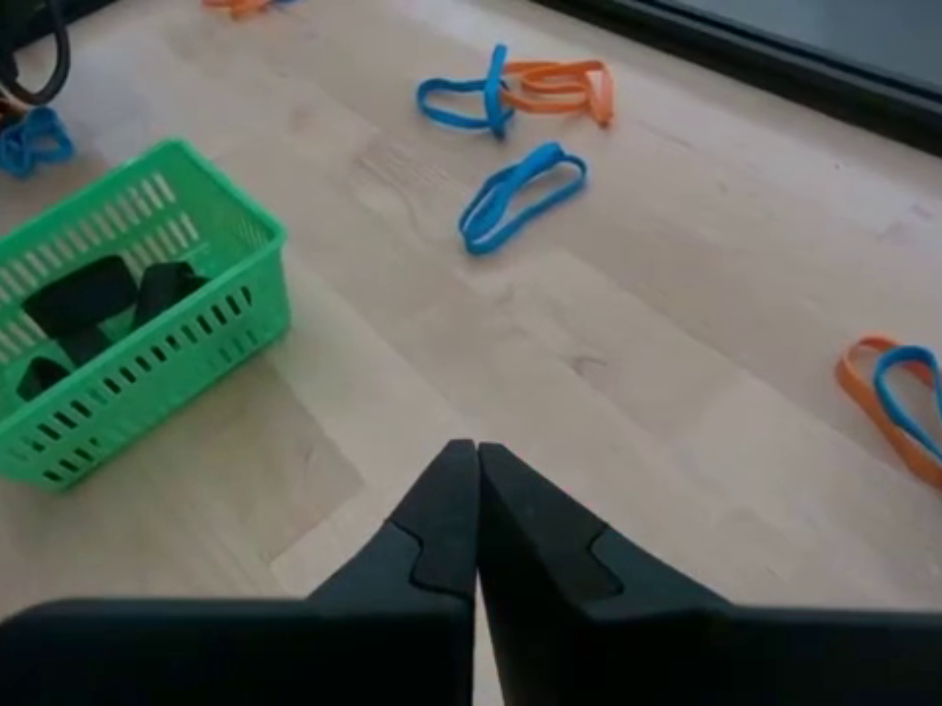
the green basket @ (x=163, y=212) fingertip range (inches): 10.7
